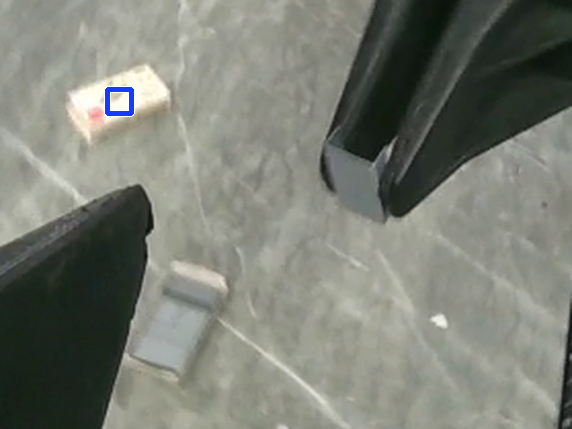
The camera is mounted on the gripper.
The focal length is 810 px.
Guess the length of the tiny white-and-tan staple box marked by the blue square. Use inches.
2.3 in.
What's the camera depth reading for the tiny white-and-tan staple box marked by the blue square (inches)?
19.1 in.
